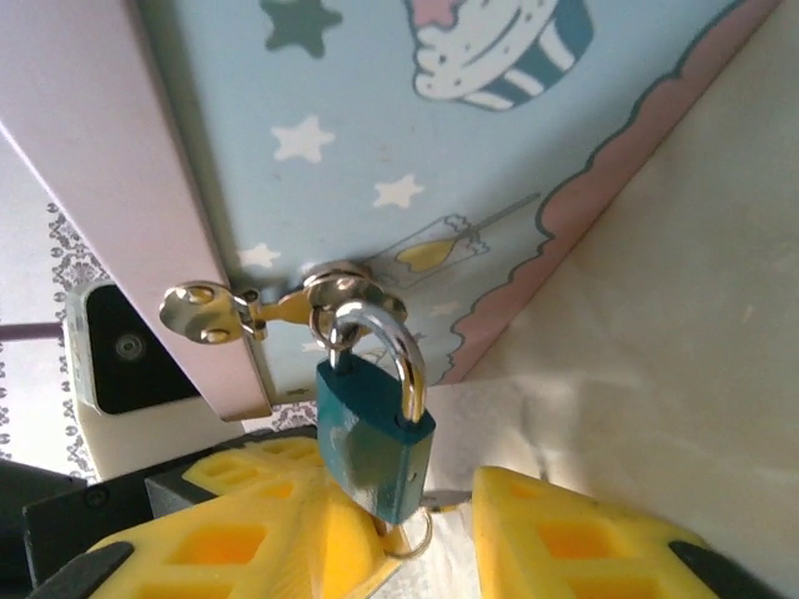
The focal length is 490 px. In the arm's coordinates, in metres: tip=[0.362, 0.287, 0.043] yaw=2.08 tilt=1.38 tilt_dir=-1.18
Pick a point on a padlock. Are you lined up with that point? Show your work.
Padlock: at (372, 443)
Going straight down, the gripper lands at: (561, 468)
Gap right in the image ≈ 0.005 m, after correcting for the viewing angle (in raw pixels, the point is left of the landing spot)
Gap up in the image ≈ 0.015 m
Image right, in the arm's axes = (cos(yaw), sin(yaw)) = (cos(2.08), sin(2.08)) = (-0.487, 0.873)
Image up, in the arm's axes = (-sin(yaw), cos(yaw)) = (-0.873, -0.487)
Move = gap right × image right + gap up × image up = 0.005 × (-0.487, 0.873) + 0.015 × (-0.873, -0.487) = (-0.016, -0.003) m
Goal = tip + move = (0.362, 0.287) + (-0.016, -0.003) = (0.346, 0.284) m
Distance to move = √((-0.016)² + (-0.003)²) = 0.016 m
Lined up (within 0.02 m)? 0.016 < 0.02, so yes
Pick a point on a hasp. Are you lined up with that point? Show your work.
Hasp: at (206, 312)
Going straight down, the gripper lands at: (561, 468)
Gap right in the image ≈ -0.002 m
Gap up in the image ≈ 0.038 m
Image right, in the arm's axes = (cos(yaw), sin(yaw)) = (cos(2.08), sin(2.08)) = (-0.487, 0.873)
Image up, in the arm's axes = (-sin(yaw), cos(yaw)) = (-0.873, -0.487)
Move = gap right × image right + gap up × image up = -0.002 × (-0.487, 0.873) + 0.038 × (-0.873, -0.487) = (-0.032, -0.020) m
Goal = tip + move = (0.362, 0.287) + (-0.032, -0.020) = (0.330, 0.267) m
Distance to move = √((-0.032)² + (-0.020)²) = 0.038 m
Lined up (within 0.02 m)? 0.038 ≥ 0.02, so no
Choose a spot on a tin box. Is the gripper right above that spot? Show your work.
Tin box: at (499, 162)
Going straight down, the gripper lands at: (561, 468)
Gap right in the image ≈ 0.014 m, after correcting for the viewing angle (in raw pixels, the point is left of the landing spot)
Gap up in the image ≈ 0.061 m
Image right, in the arm's axes = (cos(yaw), sin(yaw)) = (cos(2.08), sin(2.08)) = (-0.487, 0.873)
Image up, in the arm's axes = (-sin(yaw), cos(yaw)) = (-0.873, -0.487)
Move = gap right × image right + gap up × image up = 0.014 × (-0.487, 0.873) + 0.061 × (-0.873, -0.487) = (-0.060, -0.017) m
Goal = tip + move = (0.362, 0.287) + (-0.060, -0.017) = (0.302, 0.270) m
Distance to move = √((-0.060)² + (-0.017)²) = 0.062 m
Lined up (within 0.02 m)? 0.062 ≥ 0.02, so no
